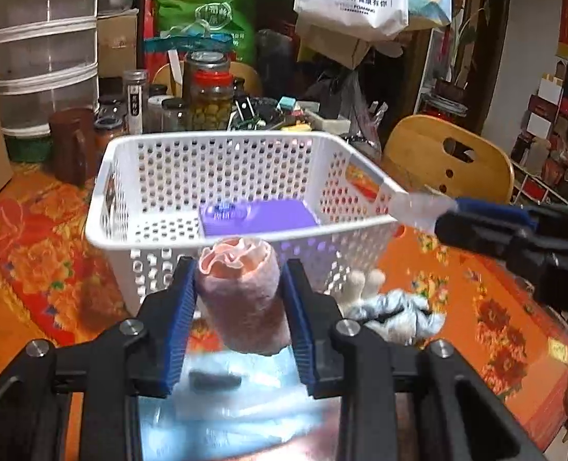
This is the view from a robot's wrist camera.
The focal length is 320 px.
At what distance from the camera does the white basket at <247, 188> appear?
A) 801 millimeters B) 142 millimeters C) 450 millimeters D) 252 millimeters
C

Looking at this photo, would you say the rolled pink towel at <240, 287> is nearer to the camera than the orange floral tabletop at <4, 271>?
A) Yes B) No
A

Compute the depth of the pale blue cloth at <237, 395> in camera coordinates.
A) 105 millimeters B) 226 millimeters
B

Given 700 millimeters, is the purple block at <258, 215> nearer the camera than that?
A) Yes B) No
A

Between the spot at pixel <185, 137> and the spot at pixel <112, 16>, what's closest to the camera?
A) the spot at pixel <185, 137> B) the spot at pixel <112, 16>
A

